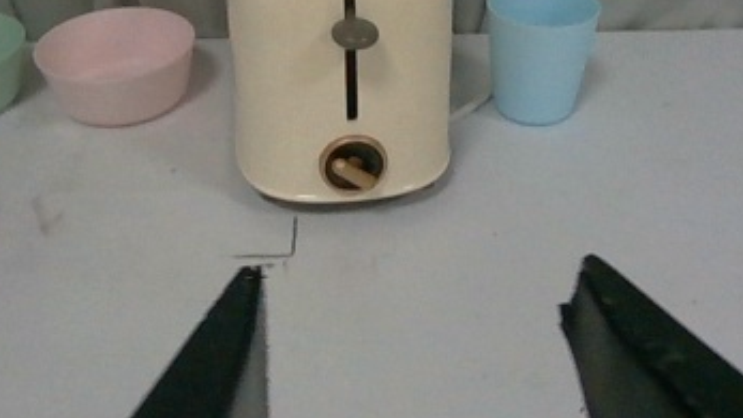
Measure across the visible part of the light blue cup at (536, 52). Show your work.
True span ~ 6.5 cm
Edge pixels: (491, 52), (589, 52)
Span in the image = 589 - 491 = 98 px
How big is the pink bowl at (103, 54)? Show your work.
True span ~ 11.4 cm
Edge pixels: (37, 66), (189, 66)
Span in the image = 189 - 37 = 152 px
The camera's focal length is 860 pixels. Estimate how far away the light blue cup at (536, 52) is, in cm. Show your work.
Depth = focal length * true span / span in the image = 860 * 6.5 / 98 = 57.0 cm
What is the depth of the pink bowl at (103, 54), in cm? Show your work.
Depth = focal length * true span / span in the image = 860 * 11.4 / 152 = 64.5 cm
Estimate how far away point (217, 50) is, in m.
0.708
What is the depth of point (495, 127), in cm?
60.3
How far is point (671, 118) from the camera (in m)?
0.609
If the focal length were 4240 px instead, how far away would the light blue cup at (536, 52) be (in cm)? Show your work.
Depth = focal length * true span / span in the image = 4240 * 6.5 / 98 = 281.2 cm
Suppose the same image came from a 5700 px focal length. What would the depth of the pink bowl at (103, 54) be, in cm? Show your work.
Depth = focal length * true span / span in the image = 5700 * 11.4 / 152 = 427.5 cm
